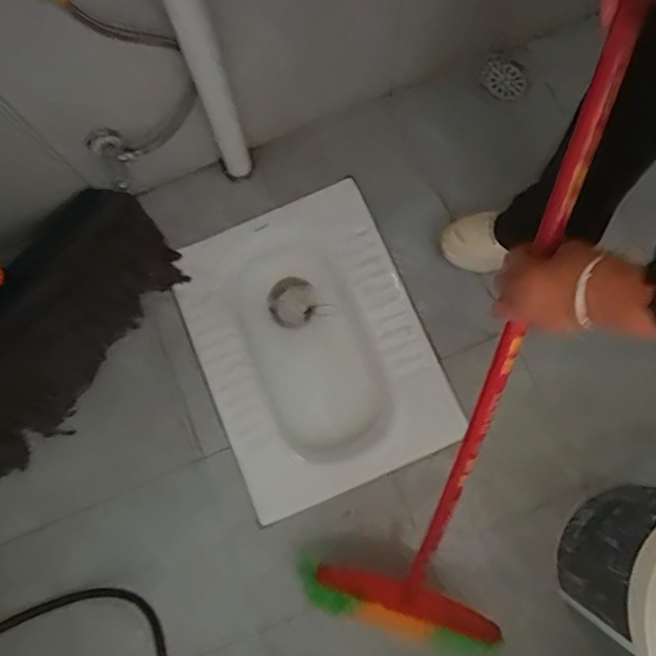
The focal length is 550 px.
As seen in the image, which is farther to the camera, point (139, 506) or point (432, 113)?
point (432, 113)

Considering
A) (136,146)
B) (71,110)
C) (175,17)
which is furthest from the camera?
(136,146)

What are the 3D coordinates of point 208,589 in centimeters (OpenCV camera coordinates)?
(-20.6, 45.1, 94.8)

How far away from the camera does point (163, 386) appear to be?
102.8 centimetres

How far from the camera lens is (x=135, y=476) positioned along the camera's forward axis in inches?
37.76

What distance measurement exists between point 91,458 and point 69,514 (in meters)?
0.097

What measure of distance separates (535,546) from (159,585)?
639 mm

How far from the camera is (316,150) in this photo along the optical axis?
41.40 inches

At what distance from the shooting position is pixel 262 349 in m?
1.050

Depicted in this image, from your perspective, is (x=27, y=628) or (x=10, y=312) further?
(x=10, y=312)

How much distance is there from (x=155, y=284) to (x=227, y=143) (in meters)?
0.292

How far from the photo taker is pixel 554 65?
1.094 m

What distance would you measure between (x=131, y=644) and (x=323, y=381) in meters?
0.544

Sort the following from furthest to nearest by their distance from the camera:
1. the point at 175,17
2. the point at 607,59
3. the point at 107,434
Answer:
the point at 107,434 → the point at 175,17 → the point at 607,59

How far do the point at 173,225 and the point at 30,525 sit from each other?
2.054ft

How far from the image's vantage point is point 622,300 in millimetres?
417

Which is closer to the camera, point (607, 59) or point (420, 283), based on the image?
point (607, 59)

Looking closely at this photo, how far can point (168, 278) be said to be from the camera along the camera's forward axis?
40.40 inches

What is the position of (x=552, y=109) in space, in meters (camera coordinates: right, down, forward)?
(0.464, -0.452, 1.135)

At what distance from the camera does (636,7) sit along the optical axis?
400 millimetres

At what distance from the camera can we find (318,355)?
1067 millimetres

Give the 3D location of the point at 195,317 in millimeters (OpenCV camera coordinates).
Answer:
(-244, -19, 1014)

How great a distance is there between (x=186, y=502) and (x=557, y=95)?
1074 millimetres
